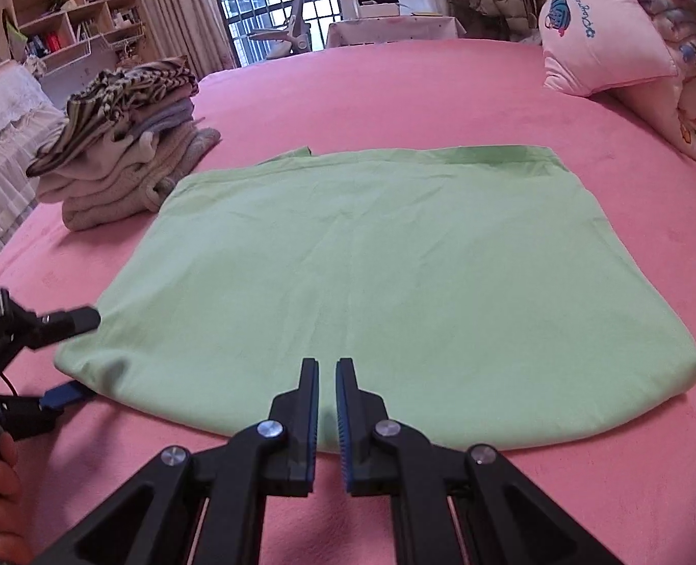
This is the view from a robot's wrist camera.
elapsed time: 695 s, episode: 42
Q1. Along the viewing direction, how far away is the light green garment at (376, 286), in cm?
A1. Depth: 19.4 cm.

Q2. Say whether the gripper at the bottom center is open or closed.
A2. Nearly closed, with a small gap

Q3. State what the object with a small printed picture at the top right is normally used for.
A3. Resting the head on

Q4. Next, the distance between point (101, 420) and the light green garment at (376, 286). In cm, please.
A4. Somewhere around 20.9 cm.

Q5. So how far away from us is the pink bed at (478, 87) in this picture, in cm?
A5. 49.4 cm, roughly.

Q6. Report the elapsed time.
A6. 695 s

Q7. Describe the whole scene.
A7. A light green piece of fabric is spread flat on a pink bed, with a dark gripper reaching in from the bottom and part of another black device at the left edge. A stack of folded fabrics sits at the upper left, and a pale pink pillow lies at the upper right. Shelves, a curtain and a window are visible in the background.

